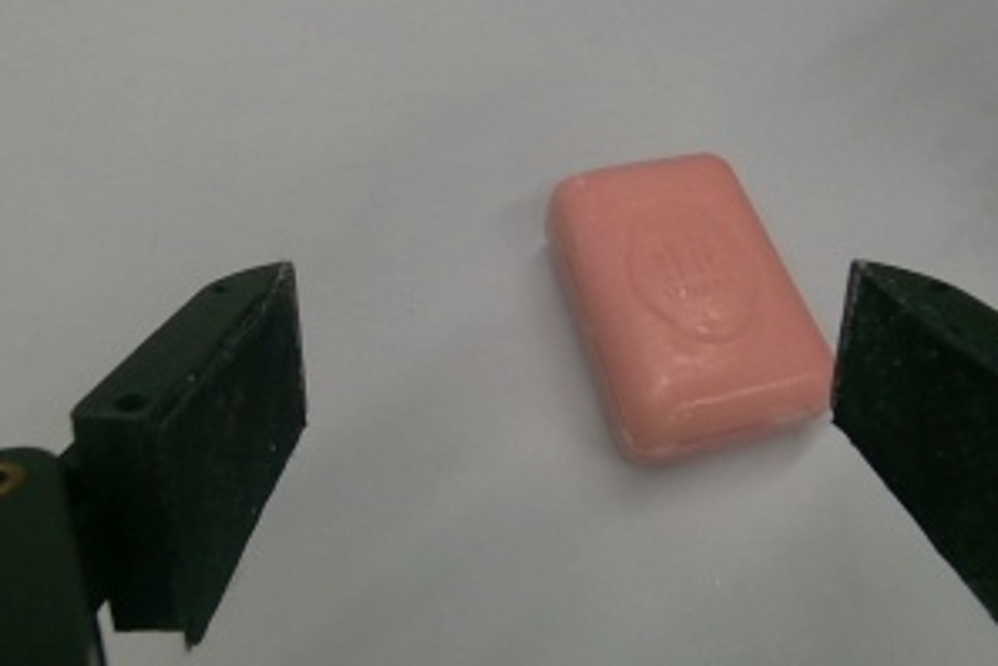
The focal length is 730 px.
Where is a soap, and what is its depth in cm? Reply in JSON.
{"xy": [690, 304], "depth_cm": 17.6}
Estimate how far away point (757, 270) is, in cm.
18.1
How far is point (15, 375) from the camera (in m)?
0.191
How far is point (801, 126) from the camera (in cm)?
24.8
